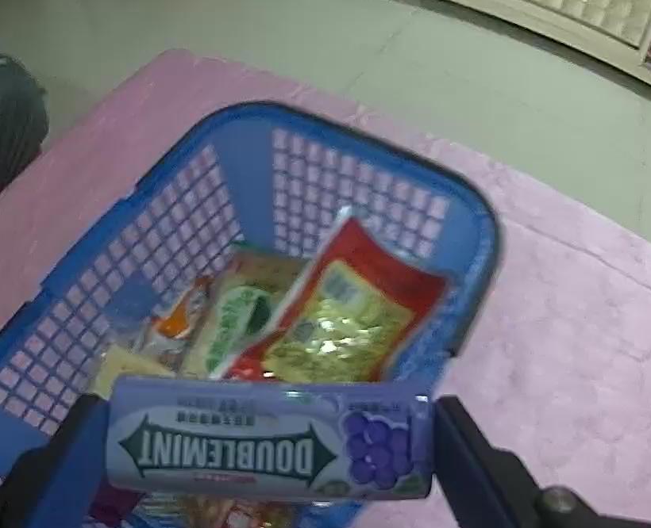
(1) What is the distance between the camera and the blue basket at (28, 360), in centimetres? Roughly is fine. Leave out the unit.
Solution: 20
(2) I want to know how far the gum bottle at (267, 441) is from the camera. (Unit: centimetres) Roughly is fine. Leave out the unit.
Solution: 11
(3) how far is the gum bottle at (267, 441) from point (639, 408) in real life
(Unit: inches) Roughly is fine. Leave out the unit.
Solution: 13
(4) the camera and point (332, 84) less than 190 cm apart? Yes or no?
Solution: Yes.
